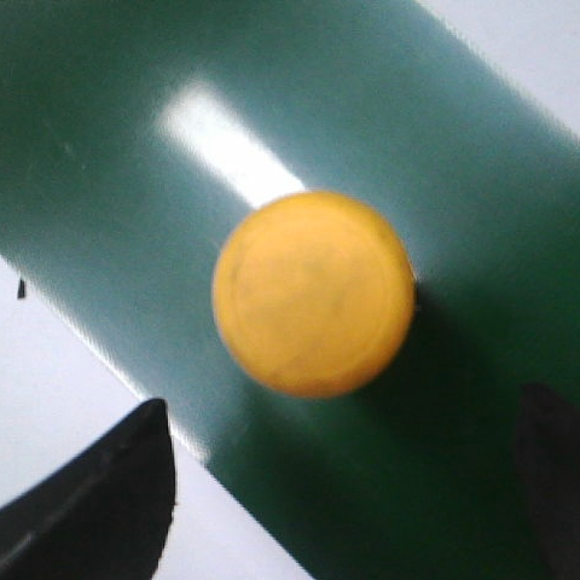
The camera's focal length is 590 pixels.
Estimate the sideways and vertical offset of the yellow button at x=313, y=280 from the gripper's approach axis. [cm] left by 0.8 centimeters / up by 3.0 centimeters
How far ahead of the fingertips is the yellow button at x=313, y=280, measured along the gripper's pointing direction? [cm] around 0.9 centimeters
